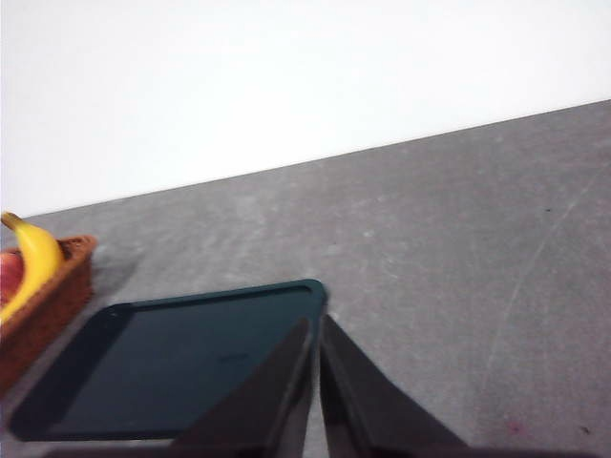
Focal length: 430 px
Should the end effector go left or right so it's aligned with the dark flat tray at x=163, y=363?
Answer:
left
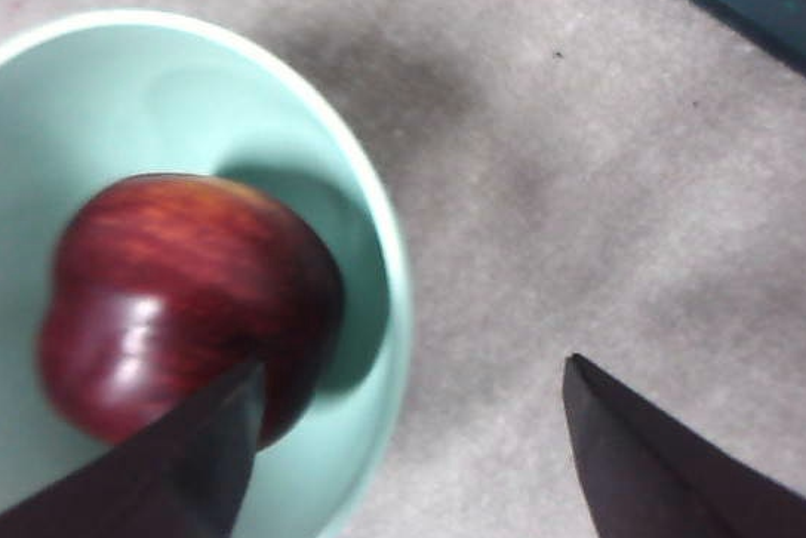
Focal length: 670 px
Should the end effector go left or right so it's aligned with the plum at x=184, y=301?
Answer:
left
